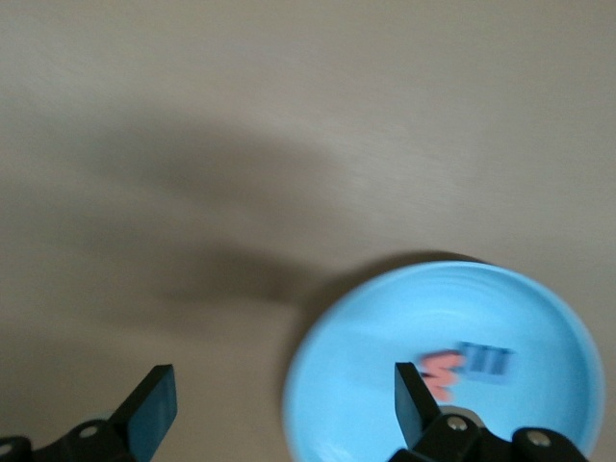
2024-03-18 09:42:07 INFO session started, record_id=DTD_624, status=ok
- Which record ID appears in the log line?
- DTD_624
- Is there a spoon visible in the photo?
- No, there isn't.
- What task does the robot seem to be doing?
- It seems to be picking up or placing letter-shaped pieces on a blue plate.
- The point at column 428, row 286 is how far from the camera?
- Approximately 242 mm.
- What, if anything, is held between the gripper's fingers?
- Nothing; the gripper is open and empty.
